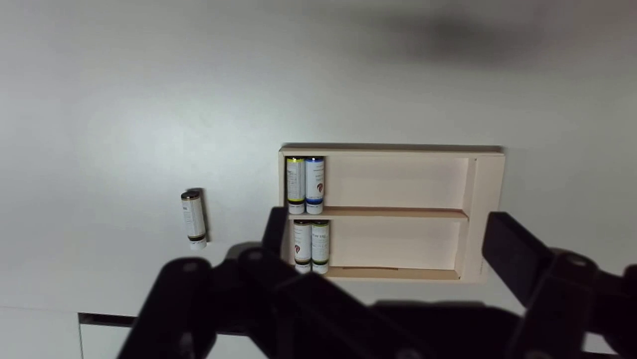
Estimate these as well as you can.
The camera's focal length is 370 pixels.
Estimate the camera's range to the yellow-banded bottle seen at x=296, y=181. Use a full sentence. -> Seen from the camera, the yellow-banded bottle seen at x=296, y=181 lies at a depth of 47.2 cm.
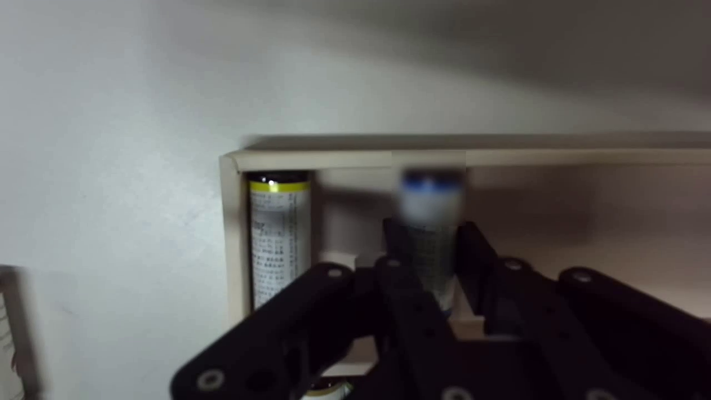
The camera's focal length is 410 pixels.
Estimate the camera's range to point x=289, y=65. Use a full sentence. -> Seen from the camera, point x=289, y=65 lies at a depth of 16.7 cm.
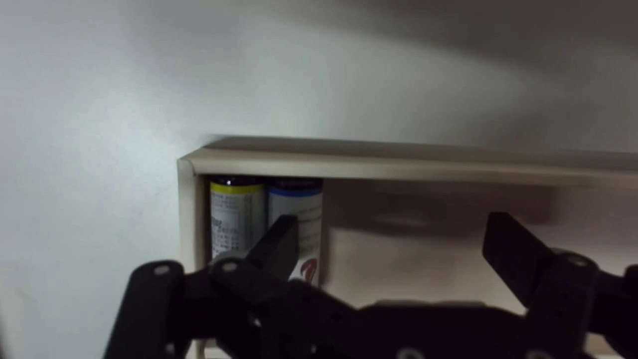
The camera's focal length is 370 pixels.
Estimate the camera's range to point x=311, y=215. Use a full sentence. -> Seen from the camera, point x=311, y=215 lies at a depth of 15.4 cm.
